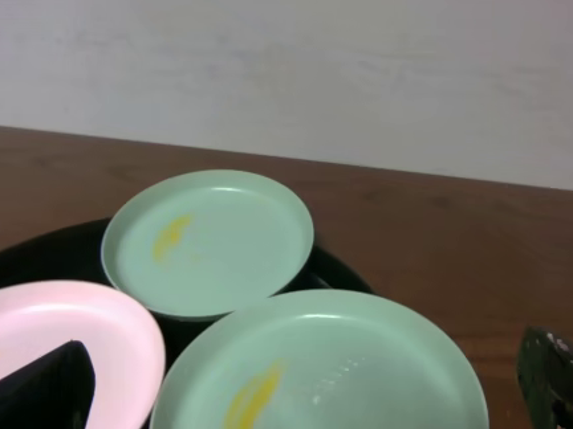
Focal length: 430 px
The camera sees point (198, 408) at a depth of 254 millimeters.
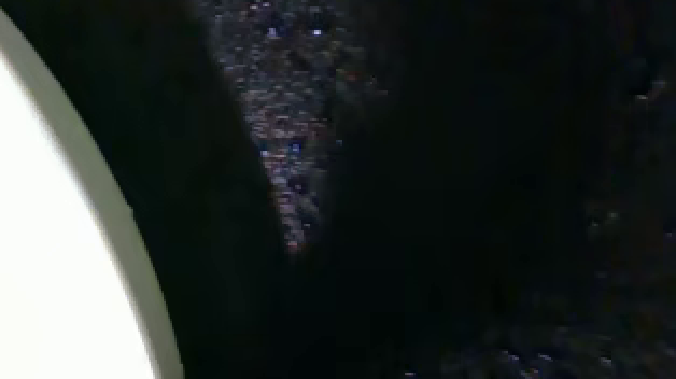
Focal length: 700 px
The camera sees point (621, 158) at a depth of 79 millimeters.
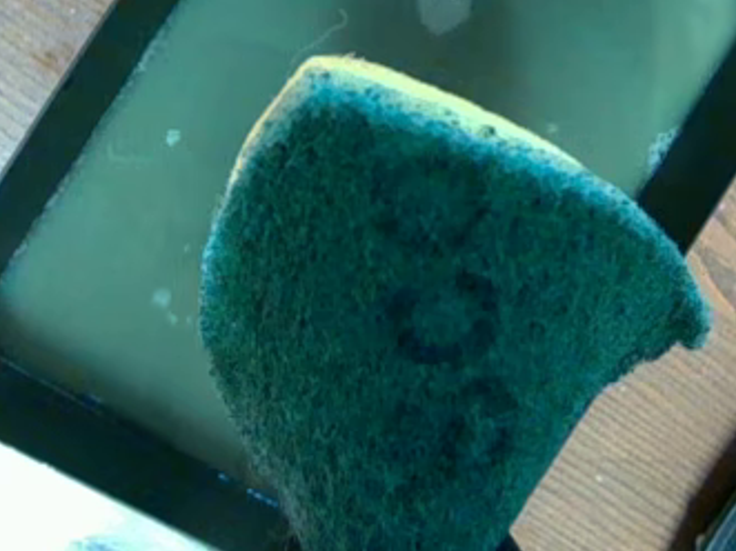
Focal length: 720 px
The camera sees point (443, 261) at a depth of 61 millimeters.
